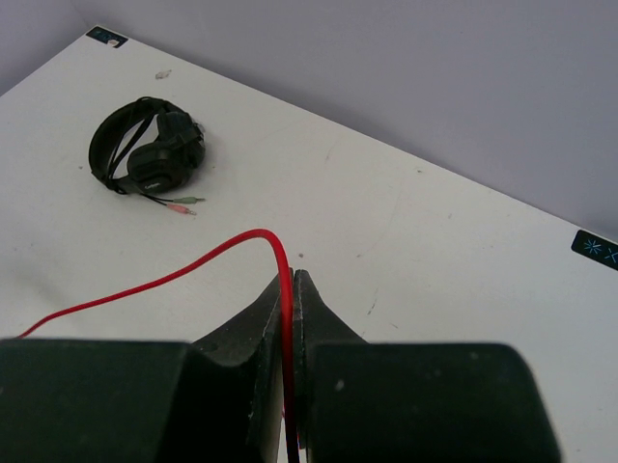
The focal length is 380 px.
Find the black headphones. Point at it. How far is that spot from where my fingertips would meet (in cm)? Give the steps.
Where the fingertips would meet: at (293, 279), depth ≈ 14.9 cm
Black headphones: at (161, 164), depth ≈ 50.8 cm
Forward = object depth - fingertip depth = 50.8 - 14.9 = 35.9 cm
Right of the fingertips ≈ -19.3 cm
Down from the fingertips ≈ -11.5 cm
Distance = √(forward² + right² + down²) = √(35.9² + (-19.3)² + (-11.5)²) = 42.4 cm
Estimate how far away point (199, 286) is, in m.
0.484
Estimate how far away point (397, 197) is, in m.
0.514
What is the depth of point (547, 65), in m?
0.354
